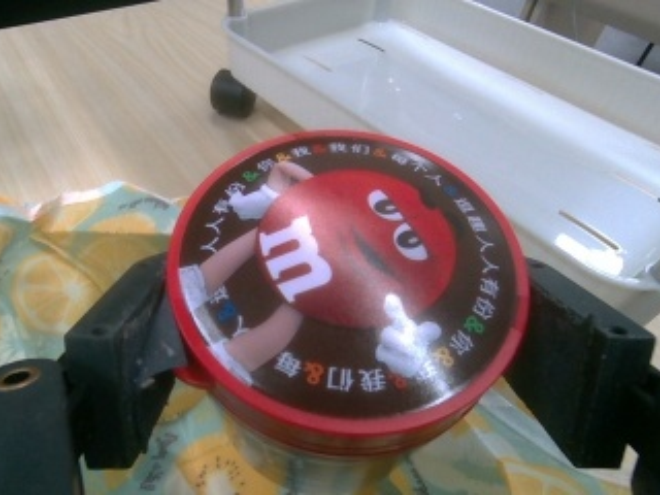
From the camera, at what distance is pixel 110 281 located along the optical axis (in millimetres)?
223

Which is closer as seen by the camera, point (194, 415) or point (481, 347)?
point (481, 347)

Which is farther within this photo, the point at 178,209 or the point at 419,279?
the point at 178,209

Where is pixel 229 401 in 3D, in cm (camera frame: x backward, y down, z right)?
(-7.1, 2.5, -1.6)

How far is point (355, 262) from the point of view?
3.17 inches

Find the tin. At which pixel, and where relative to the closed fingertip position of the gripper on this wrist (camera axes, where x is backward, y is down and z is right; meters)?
(343, 279), offset (0.034, -0.001, 0.003)

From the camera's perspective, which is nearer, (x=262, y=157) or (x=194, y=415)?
(x=262, y=157)

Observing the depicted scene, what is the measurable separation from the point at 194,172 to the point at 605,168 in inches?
10.98

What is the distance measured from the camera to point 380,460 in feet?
0.26

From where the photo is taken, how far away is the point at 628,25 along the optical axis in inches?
58.77

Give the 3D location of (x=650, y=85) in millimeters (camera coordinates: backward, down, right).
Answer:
(-322, -110, 217)

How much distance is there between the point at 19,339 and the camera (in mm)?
167

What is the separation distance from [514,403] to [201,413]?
12.4 centimetres

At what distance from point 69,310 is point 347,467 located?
0.592 feet

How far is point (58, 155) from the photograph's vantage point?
1.048ft

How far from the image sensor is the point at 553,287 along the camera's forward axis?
84 mm

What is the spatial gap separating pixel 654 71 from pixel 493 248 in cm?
247.4

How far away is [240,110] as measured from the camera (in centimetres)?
36.1
